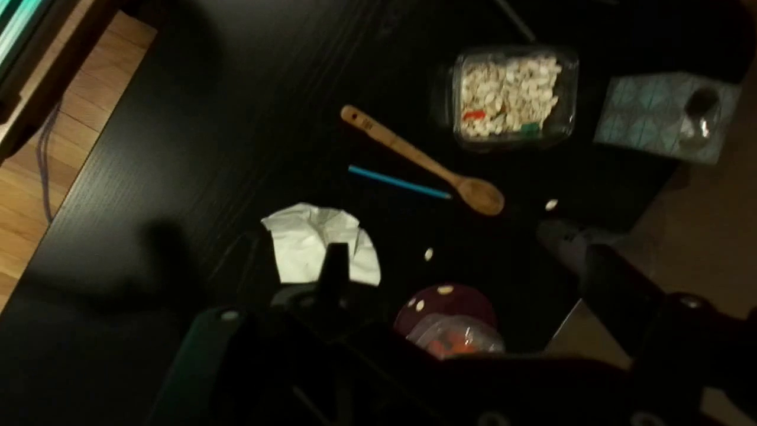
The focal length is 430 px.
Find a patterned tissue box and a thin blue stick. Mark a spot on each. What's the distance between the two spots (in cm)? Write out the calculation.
Patterned tissue box: at (650, 112), depth ~ 61.2 cm
Thin blue stick: at (400, 181), depth ~ 67.1 cm
Offset across the image ~ 36.2 cm
Depth offset = 67.1 - 61.2 = 5.9 cm
Distance = sqrt(offset across the image**2 + depth offset**2) = sqrt(36.2**2 + 5.9**2) = 36.7 cm
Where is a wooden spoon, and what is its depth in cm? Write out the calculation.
Position in the image: (414, 155)
Opposite edges: (340, 117), (502, 208)
Apparent size = sqrt((502 - 340)**2 + (208 - 117)**2) = 186 px
Real size ~ 30.1 cm
Depth = focal length * real size / apparent size = 430 * 30.1 / 186 = 69.6 cm
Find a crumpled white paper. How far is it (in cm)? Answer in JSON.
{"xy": [298, 248], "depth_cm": 66.1}
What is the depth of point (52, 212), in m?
1.31
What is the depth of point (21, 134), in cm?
55.9
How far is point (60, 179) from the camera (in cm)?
129.1
